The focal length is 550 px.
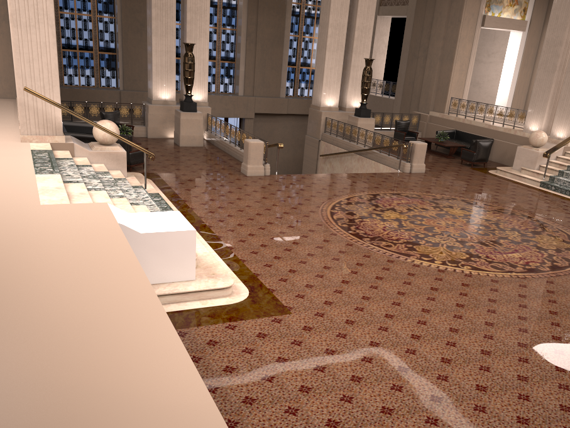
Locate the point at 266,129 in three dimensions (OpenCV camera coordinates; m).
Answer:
(-0.85, -3.95, 26.71)

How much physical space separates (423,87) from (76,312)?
1990 cm

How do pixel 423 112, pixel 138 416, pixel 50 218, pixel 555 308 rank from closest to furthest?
1. pixel 138 416
2. pixel 50 218
3. pixel 555 308
4. pixel 423 112

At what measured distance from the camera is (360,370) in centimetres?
549

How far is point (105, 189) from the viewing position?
862cm

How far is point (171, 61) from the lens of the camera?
17.2m

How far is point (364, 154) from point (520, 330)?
11085 millimetres

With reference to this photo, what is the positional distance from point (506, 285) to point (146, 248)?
5.14m

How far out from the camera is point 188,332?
5.98 m

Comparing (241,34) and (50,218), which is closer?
(50,218)

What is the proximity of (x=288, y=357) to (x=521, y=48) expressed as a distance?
2104 cm

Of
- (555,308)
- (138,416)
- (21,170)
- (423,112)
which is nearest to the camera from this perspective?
(138,416)

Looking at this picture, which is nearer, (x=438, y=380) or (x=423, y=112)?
(x=438, y=380)

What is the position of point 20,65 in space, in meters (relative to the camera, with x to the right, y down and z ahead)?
(-4.53, -2.52, 9.87)

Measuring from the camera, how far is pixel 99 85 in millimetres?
23462

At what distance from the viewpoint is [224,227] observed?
9.57 metres

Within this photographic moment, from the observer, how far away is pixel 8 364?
3472 millimetres

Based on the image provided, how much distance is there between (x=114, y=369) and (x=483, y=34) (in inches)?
1065

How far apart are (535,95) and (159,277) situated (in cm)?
1448

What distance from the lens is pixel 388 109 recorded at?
80.2ft

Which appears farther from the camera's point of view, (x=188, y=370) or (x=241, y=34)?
(x=241, y=34)

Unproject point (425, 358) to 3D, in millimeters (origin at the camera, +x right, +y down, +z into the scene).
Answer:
(1511, 1551, 5821)

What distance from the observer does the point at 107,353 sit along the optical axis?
3685 mm
